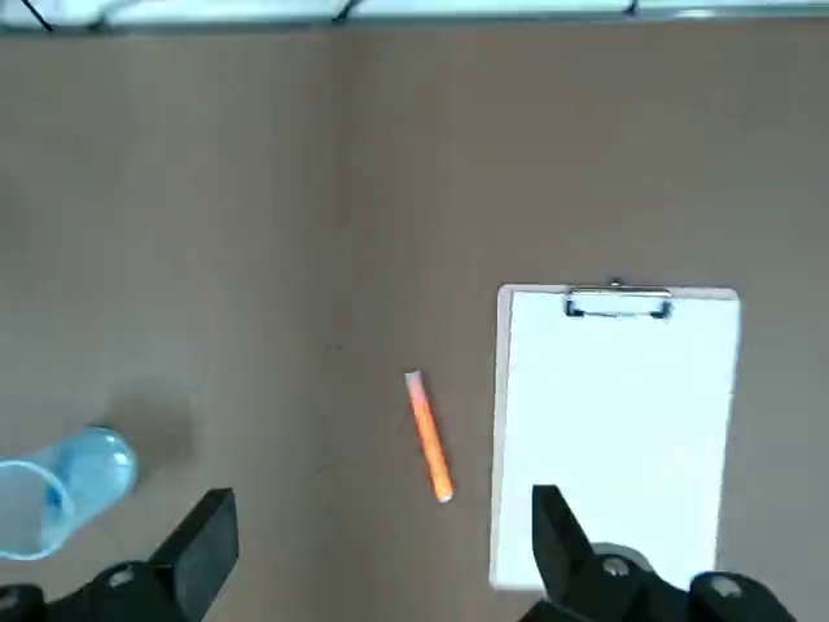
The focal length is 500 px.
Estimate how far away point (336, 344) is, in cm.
49.8
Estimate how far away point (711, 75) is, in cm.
45.0
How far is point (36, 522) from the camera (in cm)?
46.7
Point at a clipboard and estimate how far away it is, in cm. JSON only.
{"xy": [614, 375], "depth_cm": 47.9}
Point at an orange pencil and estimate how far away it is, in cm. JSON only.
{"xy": [438, 472], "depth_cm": 49.5}
